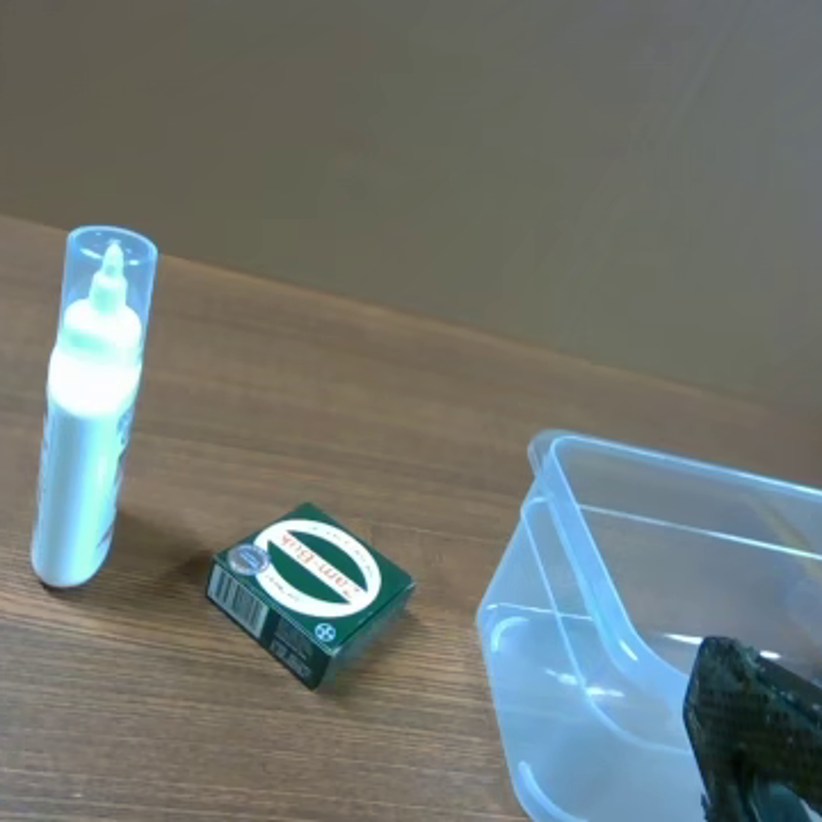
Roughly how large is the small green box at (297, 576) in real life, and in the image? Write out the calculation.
Physical span ≈ 6.5 cm
Opposite edges: (251, 536), (369, 640)
Span in pixels = √((369 - 251)² + (640 - 536)²) = 157 px
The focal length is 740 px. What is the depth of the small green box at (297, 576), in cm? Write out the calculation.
Depth = focal length × physical span / span in pixels = 740 × 6.5 / 157 = 30.6 cm
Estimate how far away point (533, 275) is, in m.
0.614
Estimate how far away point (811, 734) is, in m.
0.071
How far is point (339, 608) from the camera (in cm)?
29.4
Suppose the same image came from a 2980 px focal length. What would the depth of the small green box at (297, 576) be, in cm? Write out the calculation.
Depth = focal length × physical span / span in pixels = 2980 × 6.5 / 157 = 123.4 cm
